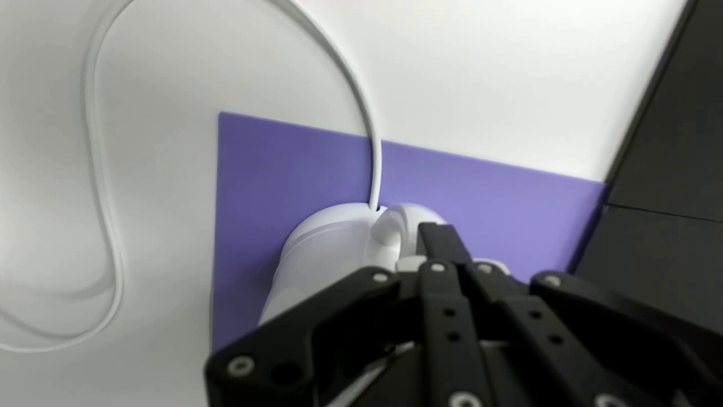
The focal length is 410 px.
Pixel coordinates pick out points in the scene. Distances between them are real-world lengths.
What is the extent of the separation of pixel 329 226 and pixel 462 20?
0.542 feet

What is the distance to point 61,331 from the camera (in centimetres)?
40.0

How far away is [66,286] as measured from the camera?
1.238ft

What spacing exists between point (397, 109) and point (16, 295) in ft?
1.276

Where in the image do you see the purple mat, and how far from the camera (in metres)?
[271, 147], 0.309 metres

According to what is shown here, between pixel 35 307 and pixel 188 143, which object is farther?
pixel 35 307

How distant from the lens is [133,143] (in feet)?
1.029

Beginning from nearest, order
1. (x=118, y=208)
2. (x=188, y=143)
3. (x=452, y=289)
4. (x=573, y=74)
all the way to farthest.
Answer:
1. (x=452, y=289)
2. (x=573, y=74)
3. (x=188, y=143)
4. (x=118, y=208)

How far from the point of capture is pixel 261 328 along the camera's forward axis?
0.322 ft

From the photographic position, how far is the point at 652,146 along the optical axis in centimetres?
29.2

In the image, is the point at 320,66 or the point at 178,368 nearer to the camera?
the point at 320,66

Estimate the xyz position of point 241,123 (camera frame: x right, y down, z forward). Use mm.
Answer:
(-89, -60, 302)

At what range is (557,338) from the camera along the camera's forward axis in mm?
90

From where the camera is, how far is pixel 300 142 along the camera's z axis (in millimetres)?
305

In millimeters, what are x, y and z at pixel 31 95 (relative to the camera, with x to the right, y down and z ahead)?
(-241, -80, 301)

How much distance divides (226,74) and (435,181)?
0.168 meters

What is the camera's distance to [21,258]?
1.200ft

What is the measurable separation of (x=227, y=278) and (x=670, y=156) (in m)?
0.358
